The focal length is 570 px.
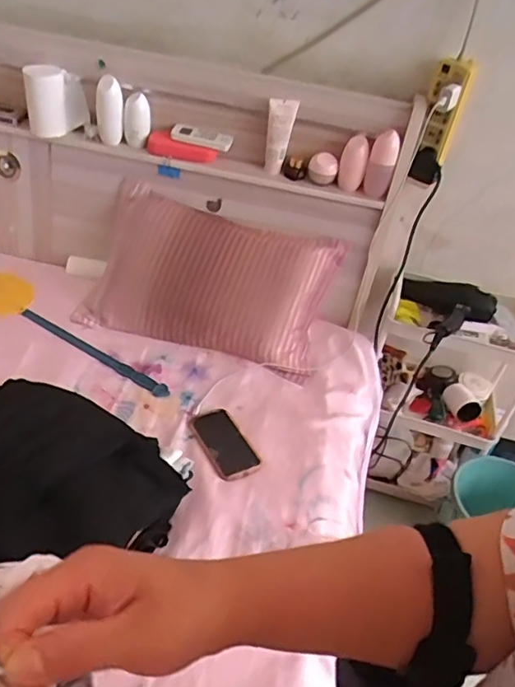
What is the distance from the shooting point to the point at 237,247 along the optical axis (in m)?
1.26

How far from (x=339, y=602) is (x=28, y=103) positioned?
1294 millimetres

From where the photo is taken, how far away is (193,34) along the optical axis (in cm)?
111.4

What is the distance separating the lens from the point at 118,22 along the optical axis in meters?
1.21

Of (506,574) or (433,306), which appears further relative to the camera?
(433,306)

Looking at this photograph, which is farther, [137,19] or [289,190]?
[289,190]

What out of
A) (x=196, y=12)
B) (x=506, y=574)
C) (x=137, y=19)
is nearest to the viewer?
(x=506, y=574)

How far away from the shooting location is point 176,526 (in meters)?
0.93

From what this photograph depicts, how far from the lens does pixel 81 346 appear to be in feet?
3.95

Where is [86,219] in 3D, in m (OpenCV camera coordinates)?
(-0.414, -0.299, 1.368)

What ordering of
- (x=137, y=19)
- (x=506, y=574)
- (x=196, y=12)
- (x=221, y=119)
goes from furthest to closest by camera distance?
(x=221, y=119) → (x=137, y=19) → (x=196, y=12) → (x=506, y=574)

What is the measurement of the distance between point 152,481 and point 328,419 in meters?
0.41

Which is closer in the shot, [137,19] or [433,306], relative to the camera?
[137,19]

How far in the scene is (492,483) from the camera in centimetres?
148.0

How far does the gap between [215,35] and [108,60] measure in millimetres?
266

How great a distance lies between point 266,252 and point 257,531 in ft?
1.96

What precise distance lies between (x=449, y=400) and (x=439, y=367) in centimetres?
12.4

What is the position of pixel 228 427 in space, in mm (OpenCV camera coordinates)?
(-57, 164, 1096)

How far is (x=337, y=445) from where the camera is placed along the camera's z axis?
1100 mm

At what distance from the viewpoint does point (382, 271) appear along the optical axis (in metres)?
1.53

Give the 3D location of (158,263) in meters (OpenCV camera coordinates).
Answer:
(-0.224, -0.180, 1.275)

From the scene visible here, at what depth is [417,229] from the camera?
4.752ft

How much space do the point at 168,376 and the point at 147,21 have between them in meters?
0.72
